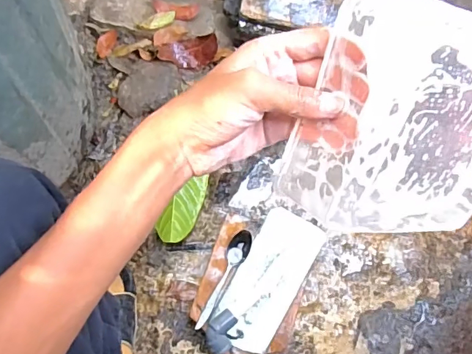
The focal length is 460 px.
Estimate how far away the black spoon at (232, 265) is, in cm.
73.6
